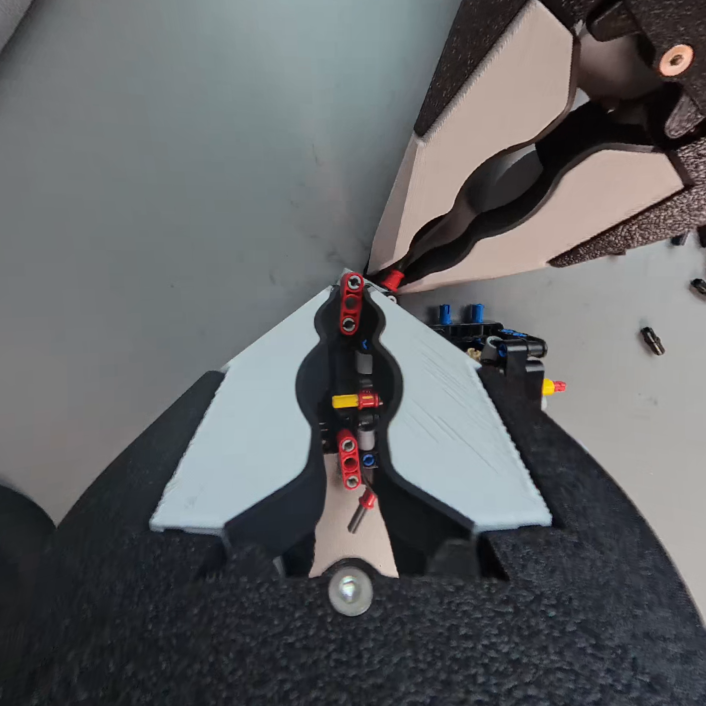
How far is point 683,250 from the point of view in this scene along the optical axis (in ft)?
0.655

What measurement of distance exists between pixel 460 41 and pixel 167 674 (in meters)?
0.132

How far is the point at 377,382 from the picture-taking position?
0.364 ft

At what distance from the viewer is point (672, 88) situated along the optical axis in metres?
0.096

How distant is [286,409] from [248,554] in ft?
0.100

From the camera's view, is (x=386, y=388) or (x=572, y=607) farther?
(x=386, y=388)

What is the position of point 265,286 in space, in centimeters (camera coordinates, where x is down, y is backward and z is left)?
(-2.9, -16.9, 3.7)

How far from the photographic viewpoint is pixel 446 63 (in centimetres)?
10.0

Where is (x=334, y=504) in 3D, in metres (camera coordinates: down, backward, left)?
(0.072, -0.197, 0.009)

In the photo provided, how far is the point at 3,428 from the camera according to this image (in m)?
0.163

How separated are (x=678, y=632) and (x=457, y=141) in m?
0.114

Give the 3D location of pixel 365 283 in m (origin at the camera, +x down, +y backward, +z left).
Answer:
(-0.029, -0.162, -0.005)

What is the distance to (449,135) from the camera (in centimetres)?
11.2

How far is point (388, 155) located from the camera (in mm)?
165

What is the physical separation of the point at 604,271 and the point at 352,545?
183 mm

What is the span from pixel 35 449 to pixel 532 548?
189mm

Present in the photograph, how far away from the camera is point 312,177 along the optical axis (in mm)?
162

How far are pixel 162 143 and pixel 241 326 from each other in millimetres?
76

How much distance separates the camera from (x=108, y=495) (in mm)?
69
